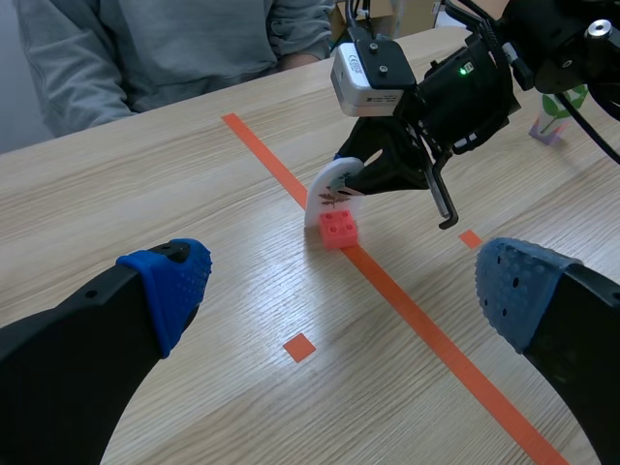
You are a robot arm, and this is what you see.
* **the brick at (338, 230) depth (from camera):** 37.7 centimeters.
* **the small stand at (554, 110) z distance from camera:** 48.2 centimeters.
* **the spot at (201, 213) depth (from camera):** 40.9 centimeters.
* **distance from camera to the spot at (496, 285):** 10.2 centimeters.
